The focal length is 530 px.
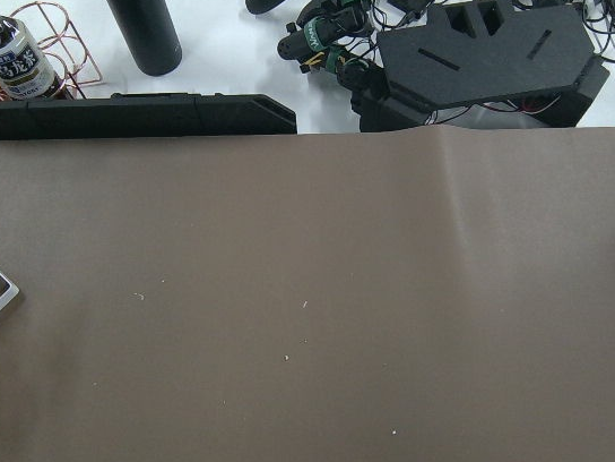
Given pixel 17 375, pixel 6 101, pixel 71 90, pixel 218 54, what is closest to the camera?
pixel 17 375

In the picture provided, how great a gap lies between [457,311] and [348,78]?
1.097ft

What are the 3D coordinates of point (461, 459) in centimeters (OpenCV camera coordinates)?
(13.5, 19.9, 45.2)

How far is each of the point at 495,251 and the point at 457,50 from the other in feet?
0.795

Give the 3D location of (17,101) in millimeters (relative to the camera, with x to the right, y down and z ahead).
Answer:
(-319, -142, 583)

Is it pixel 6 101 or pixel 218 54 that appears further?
pixel 218 54

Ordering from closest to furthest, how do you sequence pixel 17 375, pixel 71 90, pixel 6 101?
pixel 17 375 < pixel 6 101 < pixel 71 90

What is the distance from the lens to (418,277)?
52.6 cm

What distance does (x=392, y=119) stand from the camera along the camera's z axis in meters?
0.613

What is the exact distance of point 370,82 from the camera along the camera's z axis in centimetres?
64.1

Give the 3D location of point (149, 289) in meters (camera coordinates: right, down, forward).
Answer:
(-0.160, 0.059, 0.532)

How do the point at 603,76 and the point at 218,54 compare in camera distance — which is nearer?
the point at 603,76

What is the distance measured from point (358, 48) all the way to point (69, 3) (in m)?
0.469

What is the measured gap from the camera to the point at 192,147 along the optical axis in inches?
23.83

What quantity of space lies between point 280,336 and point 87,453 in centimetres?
20.2

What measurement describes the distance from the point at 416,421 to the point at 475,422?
2.06 inches

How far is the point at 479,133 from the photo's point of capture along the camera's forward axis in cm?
59.9

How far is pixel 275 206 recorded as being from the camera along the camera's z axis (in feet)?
1.864

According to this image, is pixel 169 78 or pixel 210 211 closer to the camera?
pixel 210 211

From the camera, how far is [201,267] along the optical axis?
1.773 feet

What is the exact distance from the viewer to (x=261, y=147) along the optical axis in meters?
0.602

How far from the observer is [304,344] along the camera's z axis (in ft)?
1.646

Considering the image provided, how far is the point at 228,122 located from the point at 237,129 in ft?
0.047
